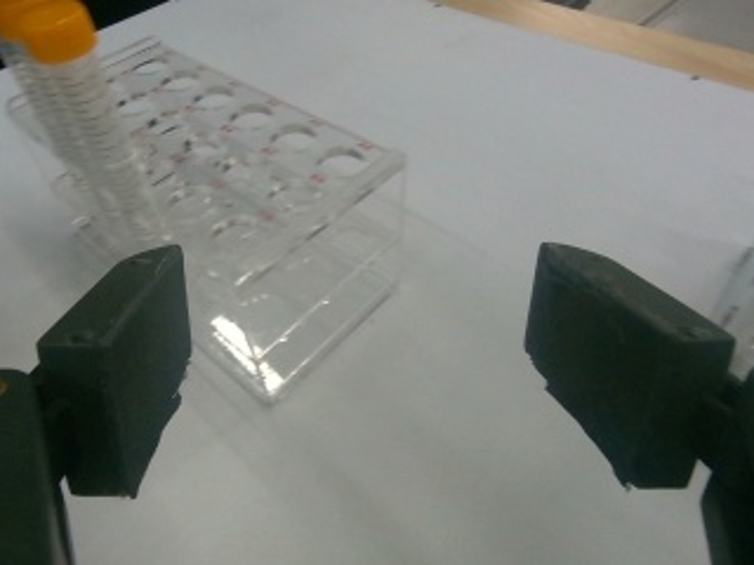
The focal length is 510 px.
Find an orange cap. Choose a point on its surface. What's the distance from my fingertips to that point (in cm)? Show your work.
Where the fingertips would meet: pixel (362, 312), depth ≈ 11.2 cm
Orange cap: pixel (57, 34), depth ≈ 15.0 cm
Ahead = object depth - fingertip depth = 15.0 - 11.2 = 3.8 cm
Right of the fingertips ≈ -8.7 cm
Down from the fingertips ≈ -8.0 cm
Distance = √(ahead² + right² + down²) = √(3.8² + (-8.7)² + (-8.0)²) = 12.4 cm
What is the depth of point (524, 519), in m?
0.166
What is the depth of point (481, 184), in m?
0.274
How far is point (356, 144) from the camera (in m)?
0.185
